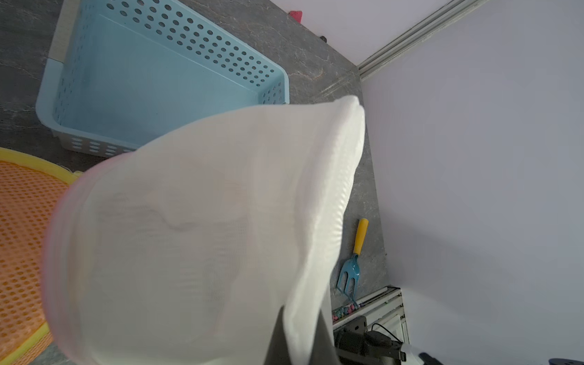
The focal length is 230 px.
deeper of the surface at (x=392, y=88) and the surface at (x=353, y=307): The surface at (x=392, y=88)
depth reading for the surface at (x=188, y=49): 391 mm
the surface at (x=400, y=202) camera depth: 729 mm
